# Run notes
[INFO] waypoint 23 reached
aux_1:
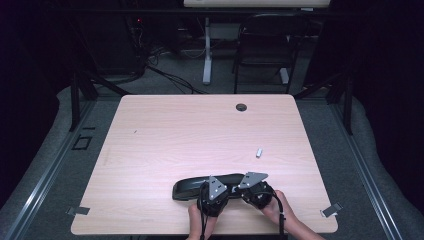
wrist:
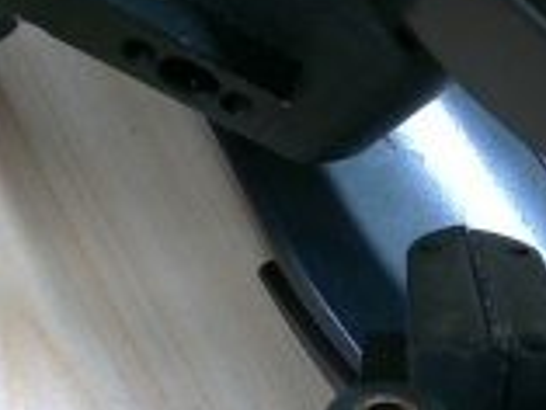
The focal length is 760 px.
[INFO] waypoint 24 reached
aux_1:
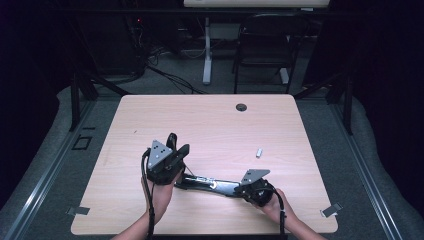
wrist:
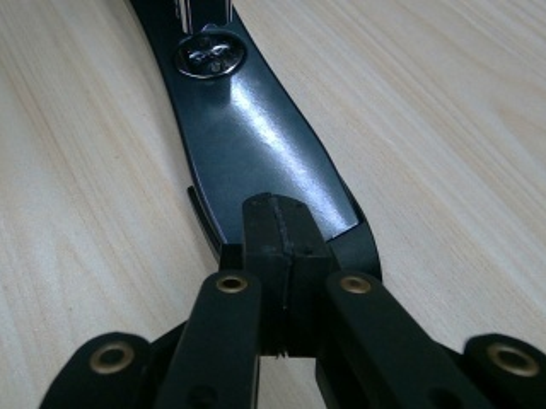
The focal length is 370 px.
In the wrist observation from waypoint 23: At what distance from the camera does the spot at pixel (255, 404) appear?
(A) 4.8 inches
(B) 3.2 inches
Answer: A
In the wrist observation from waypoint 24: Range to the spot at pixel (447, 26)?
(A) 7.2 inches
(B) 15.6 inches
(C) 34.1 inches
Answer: A
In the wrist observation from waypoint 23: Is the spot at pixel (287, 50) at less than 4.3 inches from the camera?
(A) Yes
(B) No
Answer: A
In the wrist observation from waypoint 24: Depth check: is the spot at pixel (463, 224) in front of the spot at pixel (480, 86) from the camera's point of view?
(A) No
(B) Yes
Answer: B
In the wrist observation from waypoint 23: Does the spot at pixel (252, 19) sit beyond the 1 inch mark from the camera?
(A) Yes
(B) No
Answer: A
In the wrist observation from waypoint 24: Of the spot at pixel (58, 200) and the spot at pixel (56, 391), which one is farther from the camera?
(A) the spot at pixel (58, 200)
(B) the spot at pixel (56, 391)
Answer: A
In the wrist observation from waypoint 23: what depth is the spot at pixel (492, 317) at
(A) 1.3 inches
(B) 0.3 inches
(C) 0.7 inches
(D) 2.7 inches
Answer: D
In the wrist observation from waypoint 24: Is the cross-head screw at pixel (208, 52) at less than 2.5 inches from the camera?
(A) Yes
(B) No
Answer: B
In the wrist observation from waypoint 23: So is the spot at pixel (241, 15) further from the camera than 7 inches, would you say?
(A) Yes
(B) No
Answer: B
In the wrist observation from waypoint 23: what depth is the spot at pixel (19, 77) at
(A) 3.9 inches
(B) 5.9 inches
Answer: B
